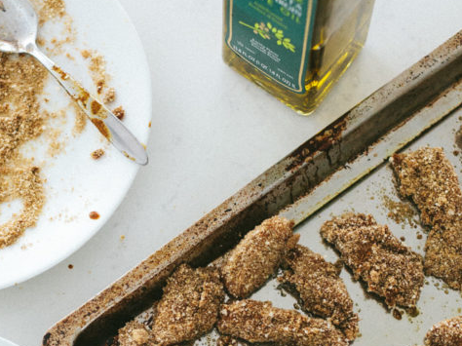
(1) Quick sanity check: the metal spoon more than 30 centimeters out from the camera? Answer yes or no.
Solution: yes
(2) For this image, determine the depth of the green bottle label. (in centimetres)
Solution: 66.2 centimeters
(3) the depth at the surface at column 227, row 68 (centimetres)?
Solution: 76.6 centimeters
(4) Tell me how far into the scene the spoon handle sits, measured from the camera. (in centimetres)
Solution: 72.1 centimeters
